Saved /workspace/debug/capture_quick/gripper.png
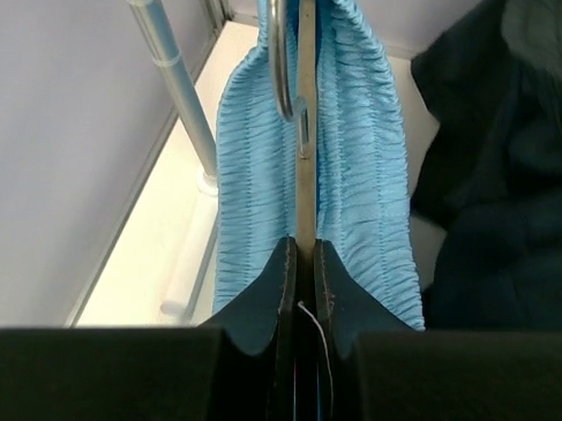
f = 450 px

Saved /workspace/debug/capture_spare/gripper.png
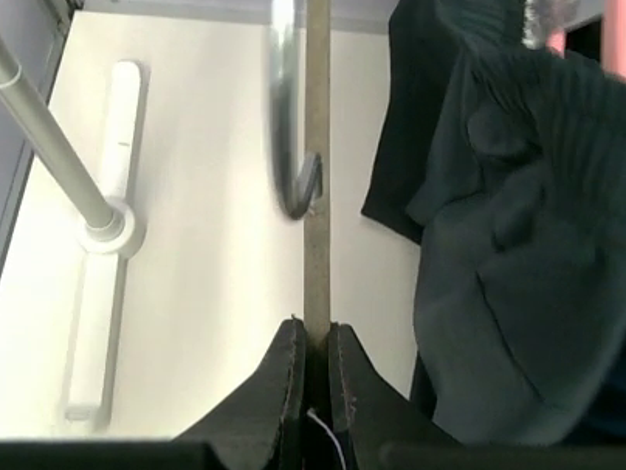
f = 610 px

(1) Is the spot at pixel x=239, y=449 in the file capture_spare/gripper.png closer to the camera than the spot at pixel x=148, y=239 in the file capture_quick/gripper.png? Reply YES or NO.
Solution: YES
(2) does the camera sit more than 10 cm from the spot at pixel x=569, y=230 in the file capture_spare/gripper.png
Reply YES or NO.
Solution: YES
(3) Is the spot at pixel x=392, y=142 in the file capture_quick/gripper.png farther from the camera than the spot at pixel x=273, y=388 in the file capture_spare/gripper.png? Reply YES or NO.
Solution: YES
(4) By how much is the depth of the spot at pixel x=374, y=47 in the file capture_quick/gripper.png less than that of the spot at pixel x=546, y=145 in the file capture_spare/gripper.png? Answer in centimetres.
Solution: 2.6
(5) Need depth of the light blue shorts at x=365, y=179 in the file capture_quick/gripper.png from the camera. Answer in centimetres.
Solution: 15.7
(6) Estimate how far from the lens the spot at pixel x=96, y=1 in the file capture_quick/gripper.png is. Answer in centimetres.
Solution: 48.2
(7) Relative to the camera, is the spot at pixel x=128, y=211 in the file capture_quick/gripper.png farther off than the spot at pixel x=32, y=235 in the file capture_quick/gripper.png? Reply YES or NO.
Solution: YES
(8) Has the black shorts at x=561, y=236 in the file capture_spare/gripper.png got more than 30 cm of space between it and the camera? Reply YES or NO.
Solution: NO
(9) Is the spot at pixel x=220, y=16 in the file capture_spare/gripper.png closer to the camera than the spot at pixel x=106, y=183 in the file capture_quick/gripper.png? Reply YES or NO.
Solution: NO
